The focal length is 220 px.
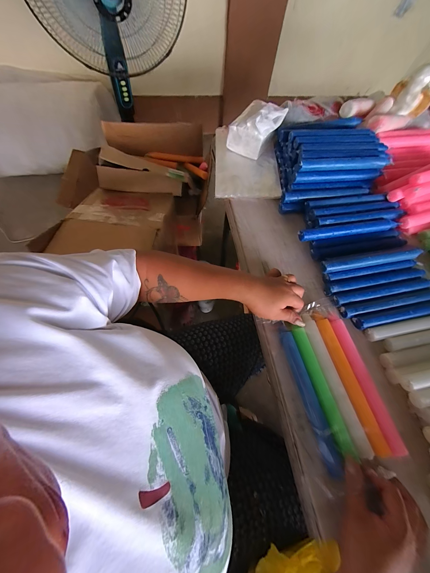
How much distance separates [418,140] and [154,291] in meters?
0.760

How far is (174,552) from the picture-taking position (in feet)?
0.556

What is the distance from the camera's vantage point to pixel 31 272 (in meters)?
0.206

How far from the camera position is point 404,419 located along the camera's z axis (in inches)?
12.98

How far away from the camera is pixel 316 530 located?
291 millimetres

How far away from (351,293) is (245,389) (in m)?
0.895

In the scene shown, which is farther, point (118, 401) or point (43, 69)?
point (43, 69)

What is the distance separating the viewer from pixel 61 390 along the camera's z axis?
167 mm

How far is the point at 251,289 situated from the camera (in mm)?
335

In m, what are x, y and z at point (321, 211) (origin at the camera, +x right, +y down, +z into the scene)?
(0.218, -0.153, 0.451)

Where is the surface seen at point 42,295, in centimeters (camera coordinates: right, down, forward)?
(-15.2, 0.8, 19.4)

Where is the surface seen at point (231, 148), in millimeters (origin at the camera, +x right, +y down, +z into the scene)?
(44, -354, 564)

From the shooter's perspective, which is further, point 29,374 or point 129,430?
point 129,430

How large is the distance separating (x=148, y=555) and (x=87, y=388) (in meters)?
0.127

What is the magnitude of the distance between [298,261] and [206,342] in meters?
0.269

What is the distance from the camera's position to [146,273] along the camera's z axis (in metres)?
0.351

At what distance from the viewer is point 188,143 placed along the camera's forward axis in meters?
0.825

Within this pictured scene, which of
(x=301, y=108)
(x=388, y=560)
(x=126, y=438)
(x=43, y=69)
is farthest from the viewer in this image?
(x=43, y=69)

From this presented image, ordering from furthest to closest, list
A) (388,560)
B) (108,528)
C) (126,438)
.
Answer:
(388,560), (126,438), (108,528)

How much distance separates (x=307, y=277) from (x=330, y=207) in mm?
164

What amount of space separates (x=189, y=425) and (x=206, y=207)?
1426 millimetres

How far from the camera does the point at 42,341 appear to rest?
17.7cm

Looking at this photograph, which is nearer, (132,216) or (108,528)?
(108,528)
